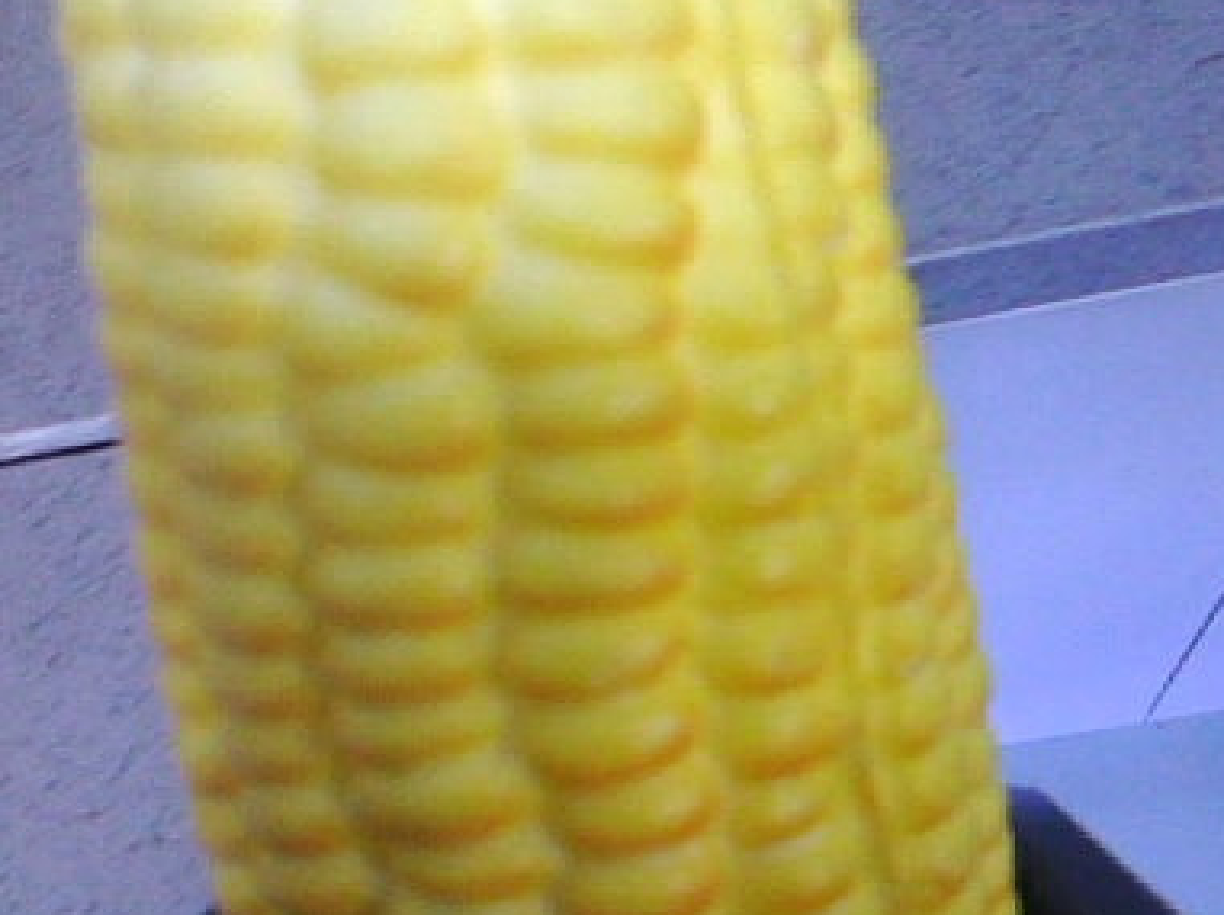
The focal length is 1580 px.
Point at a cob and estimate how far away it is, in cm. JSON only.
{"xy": [541, 486], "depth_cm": 7.5}
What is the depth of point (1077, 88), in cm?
49.4
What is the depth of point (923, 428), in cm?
8.7
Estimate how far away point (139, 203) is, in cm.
7.4
